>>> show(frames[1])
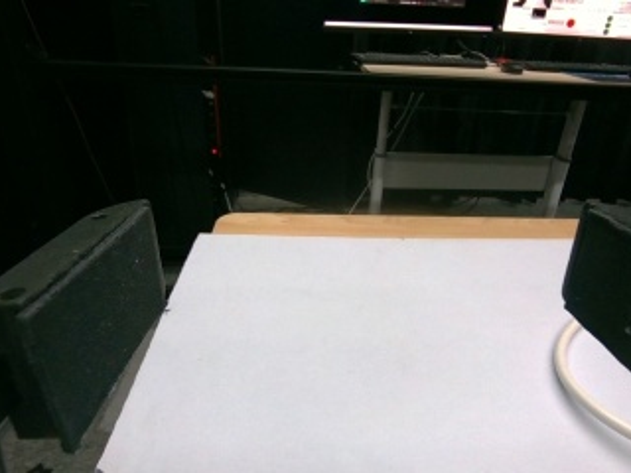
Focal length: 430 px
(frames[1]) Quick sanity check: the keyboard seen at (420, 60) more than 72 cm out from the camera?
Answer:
yes
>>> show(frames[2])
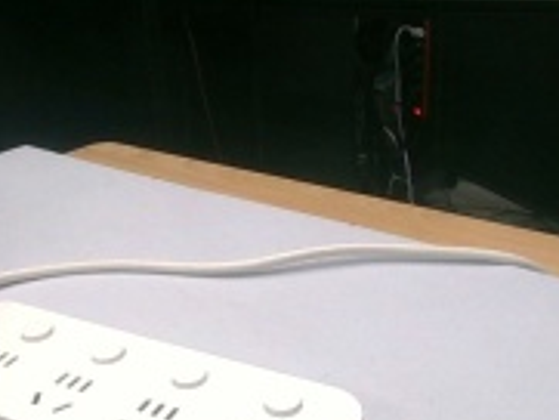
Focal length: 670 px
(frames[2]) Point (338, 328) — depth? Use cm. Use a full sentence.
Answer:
In camera coordinates, point (338, 328) has a depth of 36.2 cm.
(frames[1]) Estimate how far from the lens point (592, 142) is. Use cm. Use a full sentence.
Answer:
As far as I can tell, point (592, 142) is 233.9 cm from the camera.
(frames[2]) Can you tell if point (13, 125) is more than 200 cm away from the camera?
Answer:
no
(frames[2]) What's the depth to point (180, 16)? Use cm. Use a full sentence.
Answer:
Seen from the camera, point (180, 16) lies at a depth of 149.0 cm.
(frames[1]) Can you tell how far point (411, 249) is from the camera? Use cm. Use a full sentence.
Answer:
The z-distance from the camera to point (411, 249) is 42.0 cm.
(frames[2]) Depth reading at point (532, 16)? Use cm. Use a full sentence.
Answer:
The camera is separated from point (532, 16) by 104.6 cm.
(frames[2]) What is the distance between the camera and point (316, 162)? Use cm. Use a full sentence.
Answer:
Seen from the camera, point (316, 162) lies at a depth of 175.3 cm.
